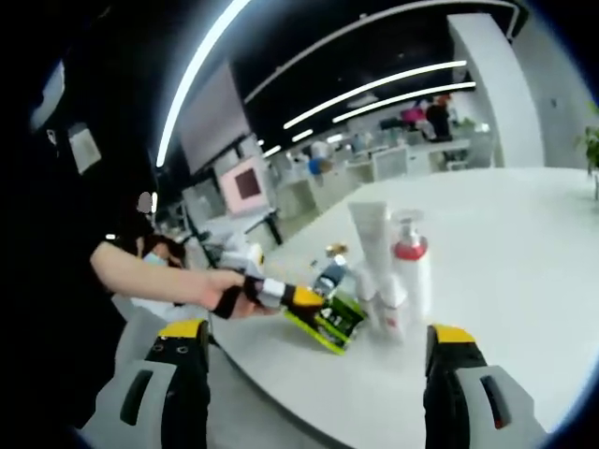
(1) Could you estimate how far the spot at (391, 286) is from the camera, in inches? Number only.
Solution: 7.9
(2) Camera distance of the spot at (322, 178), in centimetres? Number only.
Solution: 293.0
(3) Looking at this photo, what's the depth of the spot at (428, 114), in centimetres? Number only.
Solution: 297.0
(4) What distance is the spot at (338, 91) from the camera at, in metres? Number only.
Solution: 3.578
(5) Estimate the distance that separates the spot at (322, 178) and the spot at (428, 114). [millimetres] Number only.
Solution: 2702
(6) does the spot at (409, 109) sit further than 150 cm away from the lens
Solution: yes
